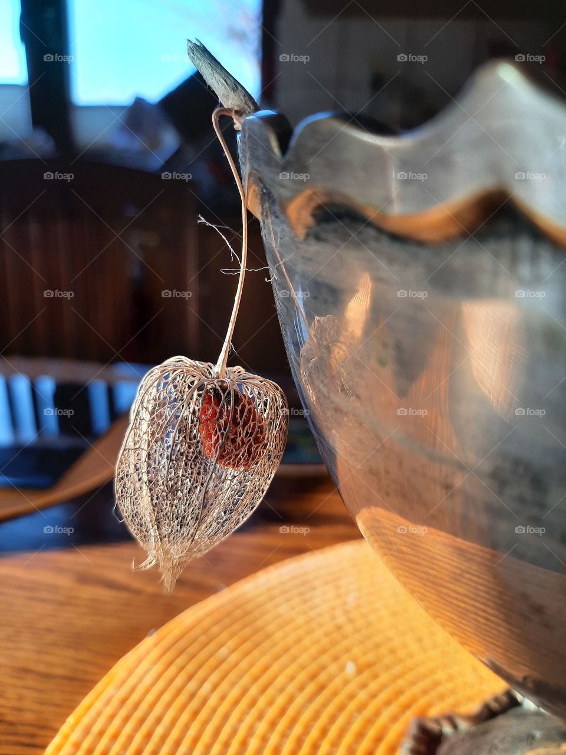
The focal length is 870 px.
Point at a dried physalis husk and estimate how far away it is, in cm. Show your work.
Pixel: (197, 458)
Opposite edges: (147, 567), (236, 368)
Size in pixels = sqrt((236 - 147)**2 + (567 - 368)**2) = 218 px
Real size ~ 4.7 cm
Depth = focal length * real size / size in pixels = 870 * 4.7 / 218 = 18.8 cm
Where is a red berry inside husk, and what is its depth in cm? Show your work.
Pixel: (237, 431)
Opposite edges: (212, 387), (248, 468)
Size in pixels = sqrt((248 - 212)**2 + (468 - 387)**2) = 89 px
Real size ~ 1.9 cm
Depth = focal length * real size / size in pixels = 870 * 1.9 / 89 = 18.6 cm
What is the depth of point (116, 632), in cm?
24.1
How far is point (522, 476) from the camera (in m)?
0.12
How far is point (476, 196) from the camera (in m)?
0.11
